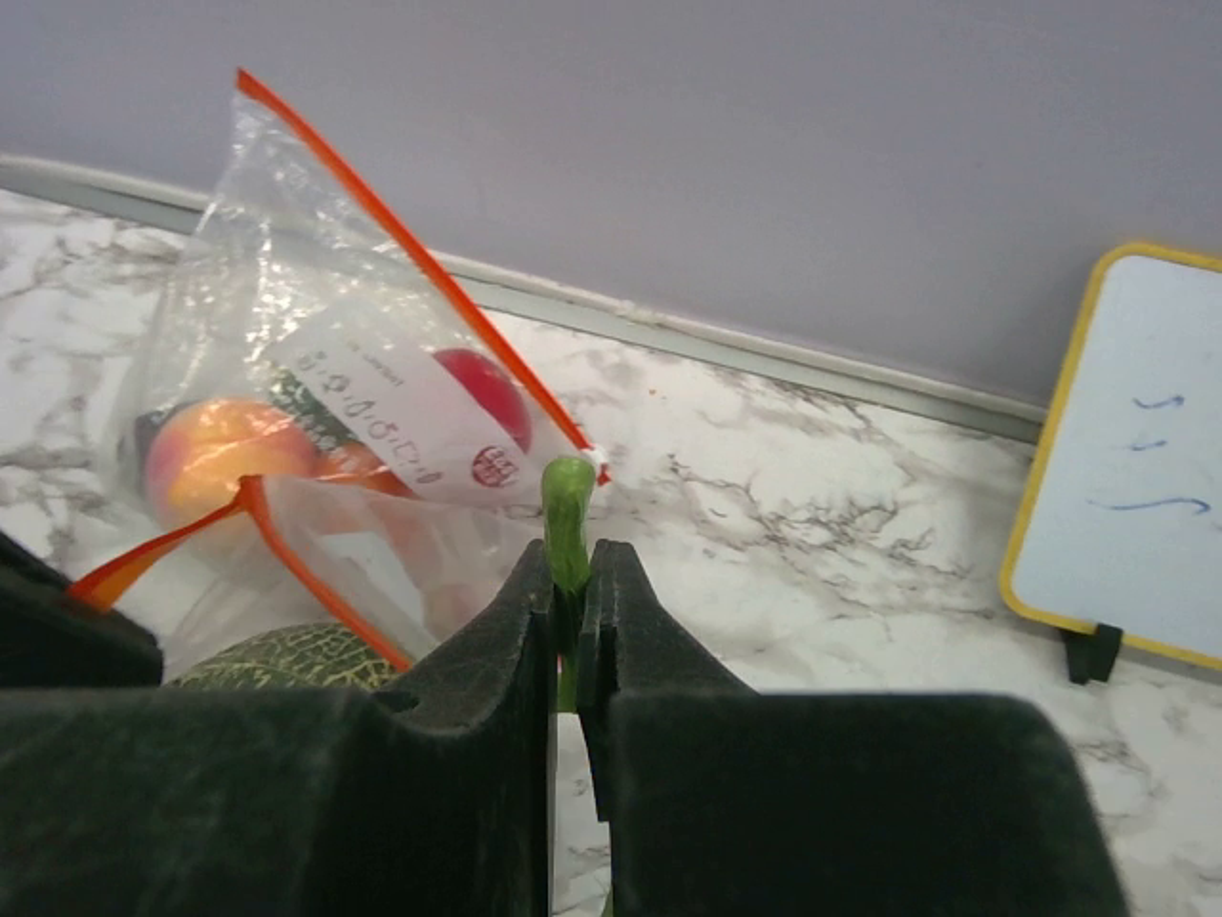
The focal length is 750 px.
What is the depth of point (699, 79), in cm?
39.4
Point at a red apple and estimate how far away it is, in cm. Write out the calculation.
Position in the image: (482, 377)
Edge pixels: (456, 350), (532, 431)
Size in pixels = √((532 - 456)² + (431 - 350)²) = 111 px
Physical size ≈ 5.5 cm
Distance = focal length · physical size / size in pixels = 750 · 5.5 / 111 = 37.2 cm
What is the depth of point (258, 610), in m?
0.434
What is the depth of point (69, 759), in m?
0.032
